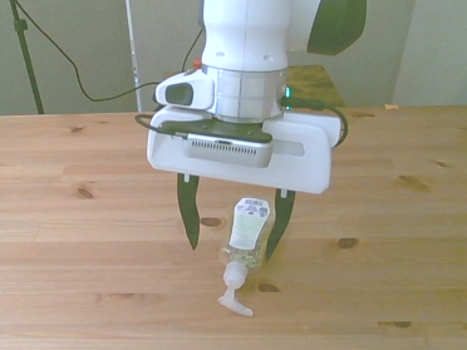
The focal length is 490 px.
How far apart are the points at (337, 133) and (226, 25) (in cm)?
15.6
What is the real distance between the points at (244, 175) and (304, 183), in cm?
6.3
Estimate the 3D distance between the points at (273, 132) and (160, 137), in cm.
12.4
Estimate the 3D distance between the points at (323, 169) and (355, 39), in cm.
15.5
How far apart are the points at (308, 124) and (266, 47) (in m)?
0.088
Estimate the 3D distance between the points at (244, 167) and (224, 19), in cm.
15.7
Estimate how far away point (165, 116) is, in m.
0.524
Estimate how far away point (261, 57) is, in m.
0.463
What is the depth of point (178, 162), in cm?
54.3
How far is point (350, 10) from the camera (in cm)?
50.9
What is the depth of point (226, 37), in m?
0.461
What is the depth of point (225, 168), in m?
0.528
